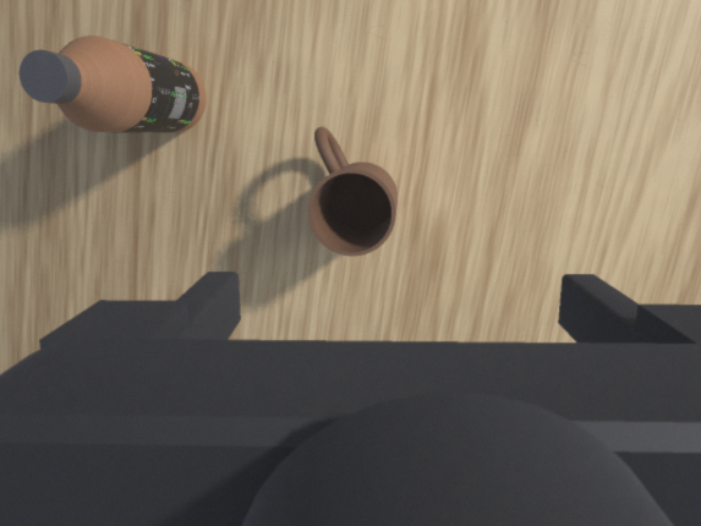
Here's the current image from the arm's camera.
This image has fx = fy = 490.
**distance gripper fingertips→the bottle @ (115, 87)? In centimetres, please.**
25.9 centimetres.

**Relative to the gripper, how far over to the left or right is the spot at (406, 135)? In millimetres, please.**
Estimate: 24 millimetres to the right.

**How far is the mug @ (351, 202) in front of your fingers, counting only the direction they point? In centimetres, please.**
Around 28.4 centimetres to go.

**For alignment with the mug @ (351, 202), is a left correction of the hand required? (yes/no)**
yes

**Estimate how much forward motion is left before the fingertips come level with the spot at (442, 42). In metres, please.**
About 0.285 metres.

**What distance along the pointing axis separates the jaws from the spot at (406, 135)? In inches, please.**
I'd say 11.2 inches.

